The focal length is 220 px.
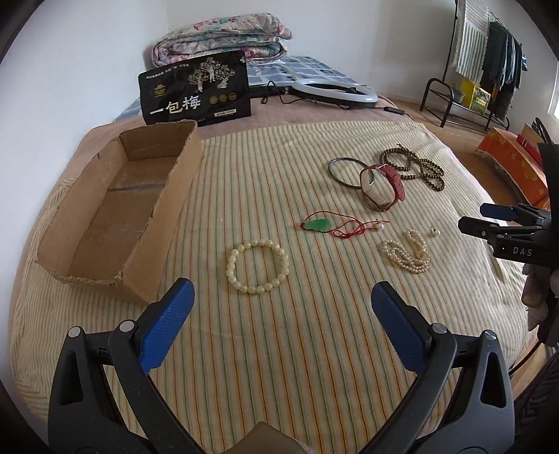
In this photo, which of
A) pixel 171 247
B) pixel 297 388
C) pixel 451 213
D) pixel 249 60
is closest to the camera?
pixel 297 388

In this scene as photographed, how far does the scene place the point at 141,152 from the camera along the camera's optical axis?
0.31 meters

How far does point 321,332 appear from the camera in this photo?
16.4cm

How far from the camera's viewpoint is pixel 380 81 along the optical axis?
1502 mm

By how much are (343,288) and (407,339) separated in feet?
0.41

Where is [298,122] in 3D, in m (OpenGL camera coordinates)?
(0.038, 0.203, -0.413)

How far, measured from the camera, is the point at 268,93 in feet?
1.68

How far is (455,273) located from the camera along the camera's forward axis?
191 mm

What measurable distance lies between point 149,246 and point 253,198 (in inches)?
5.46

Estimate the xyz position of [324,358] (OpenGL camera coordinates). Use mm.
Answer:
(37, -115, -149)

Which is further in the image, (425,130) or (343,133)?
(425,130)

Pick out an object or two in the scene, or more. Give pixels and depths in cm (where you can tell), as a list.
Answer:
- green pendant [317,224]: 23.5 cm
- pale bead bracelet [258,267]
- cardboard box [115,217]: 23.4 cm
- bed [314,349]: 15.5 cm

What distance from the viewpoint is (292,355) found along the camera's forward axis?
152 millimetres

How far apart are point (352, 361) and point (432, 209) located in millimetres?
237

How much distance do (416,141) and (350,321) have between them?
40.9cm

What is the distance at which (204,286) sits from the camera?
7.43 inches

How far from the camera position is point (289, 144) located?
34.4 cm

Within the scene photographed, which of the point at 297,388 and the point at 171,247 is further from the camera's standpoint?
the point at 171,247
